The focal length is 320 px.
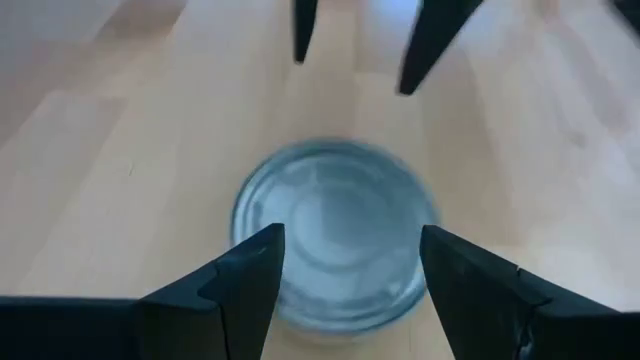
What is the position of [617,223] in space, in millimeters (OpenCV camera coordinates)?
(174, 24, 189)

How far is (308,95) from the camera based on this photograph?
22.3 cm

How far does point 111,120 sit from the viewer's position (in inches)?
7.57

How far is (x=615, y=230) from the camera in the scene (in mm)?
186

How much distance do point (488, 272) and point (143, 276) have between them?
0.140 m

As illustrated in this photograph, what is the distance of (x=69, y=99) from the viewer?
7.81 inches

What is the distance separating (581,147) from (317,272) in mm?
209

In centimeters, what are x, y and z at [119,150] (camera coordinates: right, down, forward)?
(-11.4, -1.9, 18.1)

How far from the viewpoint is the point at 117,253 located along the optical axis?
0.487ft

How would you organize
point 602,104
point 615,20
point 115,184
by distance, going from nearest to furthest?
point 115,184 → point 602,104 → point 615,20

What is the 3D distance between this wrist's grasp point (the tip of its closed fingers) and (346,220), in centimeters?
5.1

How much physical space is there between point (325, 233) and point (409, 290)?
46 millimetres

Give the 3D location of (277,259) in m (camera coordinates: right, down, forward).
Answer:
(-0.013, 0.022, 0.094)

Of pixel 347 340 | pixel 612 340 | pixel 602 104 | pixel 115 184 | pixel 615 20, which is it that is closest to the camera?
pixel 612 340

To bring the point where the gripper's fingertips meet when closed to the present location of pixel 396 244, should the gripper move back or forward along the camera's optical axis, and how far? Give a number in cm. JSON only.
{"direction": "forward", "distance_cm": 4.6}

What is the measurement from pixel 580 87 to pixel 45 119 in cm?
38.5

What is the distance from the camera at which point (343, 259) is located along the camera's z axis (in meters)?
0.150

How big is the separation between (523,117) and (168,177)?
0.242m

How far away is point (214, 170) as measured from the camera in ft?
0.591

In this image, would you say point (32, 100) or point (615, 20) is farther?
point (615, 20)

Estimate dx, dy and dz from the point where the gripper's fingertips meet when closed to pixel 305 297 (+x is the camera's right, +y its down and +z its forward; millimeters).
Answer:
(-18, 30, 29)

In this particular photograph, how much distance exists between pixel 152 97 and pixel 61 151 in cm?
5.9

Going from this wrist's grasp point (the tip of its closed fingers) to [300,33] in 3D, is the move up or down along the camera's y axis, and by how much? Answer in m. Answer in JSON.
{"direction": "up", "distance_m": 0.081}

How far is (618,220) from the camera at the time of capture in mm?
190

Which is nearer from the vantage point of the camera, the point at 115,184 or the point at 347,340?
the point at 347,340

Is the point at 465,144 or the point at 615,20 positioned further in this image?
the point at 615,20

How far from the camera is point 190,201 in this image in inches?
6.60
